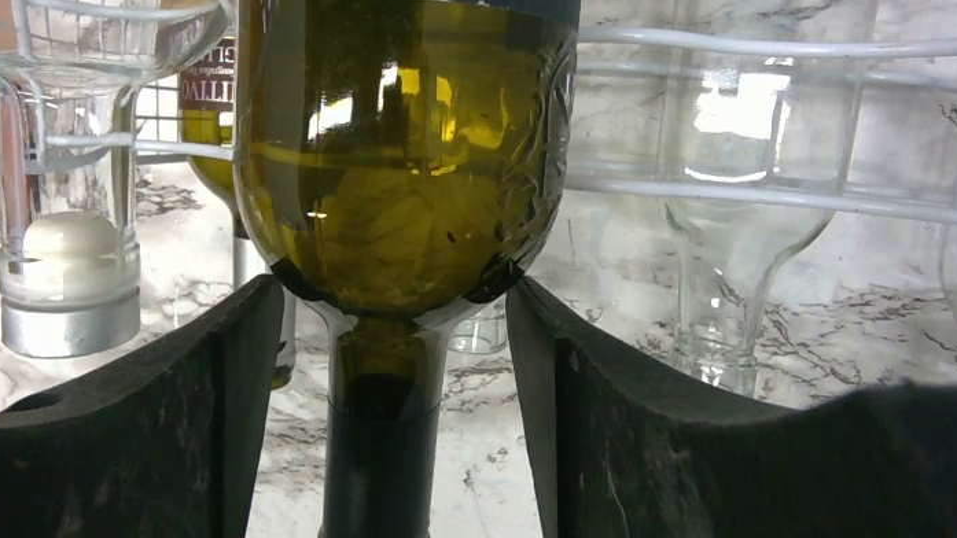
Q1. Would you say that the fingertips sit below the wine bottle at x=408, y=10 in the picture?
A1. yes

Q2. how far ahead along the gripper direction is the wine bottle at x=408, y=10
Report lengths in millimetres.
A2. 11 mm

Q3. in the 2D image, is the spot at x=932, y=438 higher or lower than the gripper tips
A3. lower

